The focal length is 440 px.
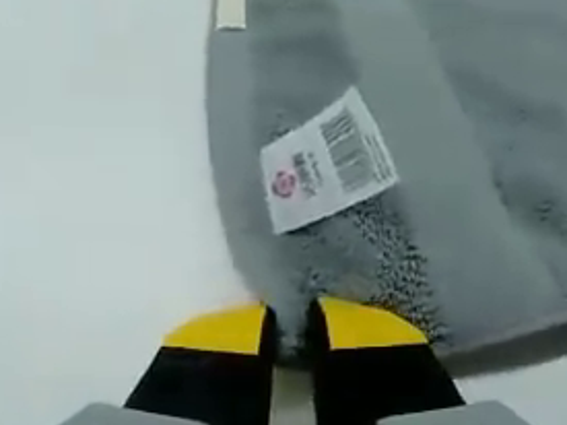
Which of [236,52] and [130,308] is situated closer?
[130,308]

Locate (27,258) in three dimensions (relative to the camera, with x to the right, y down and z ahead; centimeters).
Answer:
(-9.5, 2.3, 14.4)

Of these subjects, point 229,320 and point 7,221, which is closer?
point 229,320

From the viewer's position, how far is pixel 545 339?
0.392 ft

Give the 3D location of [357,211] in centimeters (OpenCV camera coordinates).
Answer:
(2.4, 0.0, 13.9)

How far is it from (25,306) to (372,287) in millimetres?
118

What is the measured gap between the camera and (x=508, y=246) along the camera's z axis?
128 mm

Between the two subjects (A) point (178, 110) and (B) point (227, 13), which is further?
(B) point (227, 13)

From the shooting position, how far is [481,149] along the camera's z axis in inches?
5.87

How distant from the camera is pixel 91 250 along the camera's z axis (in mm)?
147

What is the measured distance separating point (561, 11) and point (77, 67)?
274 millimetres

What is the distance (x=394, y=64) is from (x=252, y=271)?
0.107 m

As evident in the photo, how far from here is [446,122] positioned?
0.516 feet

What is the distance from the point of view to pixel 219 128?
0.169 metres

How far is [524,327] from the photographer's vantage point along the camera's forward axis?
4.52 inches

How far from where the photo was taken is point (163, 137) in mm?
172

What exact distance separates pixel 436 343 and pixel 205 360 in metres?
0.065

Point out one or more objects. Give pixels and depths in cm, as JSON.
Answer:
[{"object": "grey towel", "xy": [532, 100], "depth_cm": 16.1}, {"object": "small tag", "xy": [231, 5], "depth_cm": 21.6}, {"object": "white barcode label", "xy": [326, 161], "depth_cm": 15.1}]
